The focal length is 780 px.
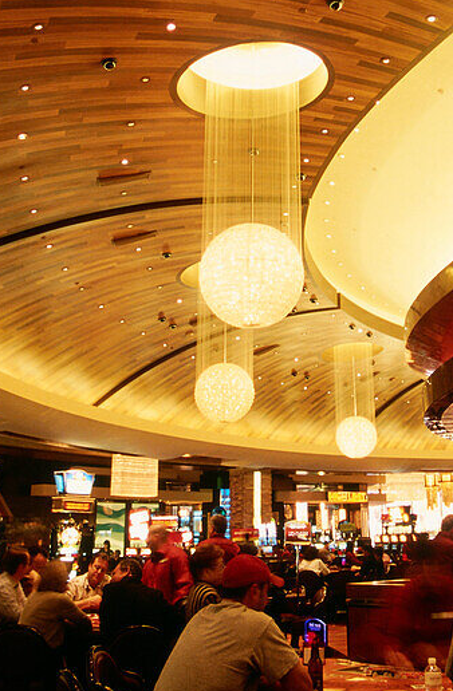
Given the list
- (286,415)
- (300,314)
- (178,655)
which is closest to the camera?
(178,655)

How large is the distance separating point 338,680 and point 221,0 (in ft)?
15.5

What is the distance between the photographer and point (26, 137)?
26.6ft

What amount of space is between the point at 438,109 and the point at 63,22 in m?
3.67

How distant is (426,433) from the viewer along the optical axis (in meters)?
27.1

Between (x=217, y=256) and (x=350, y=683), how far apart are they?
3159mm

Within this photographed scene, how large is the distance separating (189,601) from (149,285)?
904 centimetres

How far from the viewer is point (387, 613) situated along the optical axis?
698cm

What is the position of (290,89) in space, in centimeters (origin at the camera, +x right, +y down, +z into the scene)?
(62, -250, 734)

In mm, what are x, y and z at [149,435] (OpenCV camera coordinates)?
(-1781, 2094, 19483)

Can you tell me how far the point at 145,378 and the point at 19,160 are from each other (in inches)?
376

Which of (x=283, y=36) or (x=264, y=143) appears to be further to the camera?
(x=264, y=143)

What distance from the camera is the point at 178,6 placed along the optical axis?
19.4 ft

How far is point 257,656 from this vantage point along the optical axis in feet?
9.23

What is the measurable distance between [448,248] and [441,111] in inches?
101

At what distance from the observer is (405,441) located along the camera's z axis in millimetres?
26877

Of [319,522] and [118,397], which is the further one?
[319,522]

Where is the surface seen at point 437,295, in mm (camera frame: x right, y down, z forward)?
(2464, -586, 8904)

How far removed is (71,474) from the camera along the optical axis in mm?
20752

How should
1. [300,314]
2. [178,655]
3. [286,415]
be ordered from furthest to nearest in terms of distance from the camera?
1. [286,415]
2. [300,314]
3. [178,655]

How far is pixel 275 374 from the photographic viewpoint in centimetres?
1990

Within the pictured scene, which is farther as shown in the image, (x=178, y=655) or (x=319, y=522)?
(x=319, y=522)

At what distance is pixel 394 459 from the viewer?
1071 inches
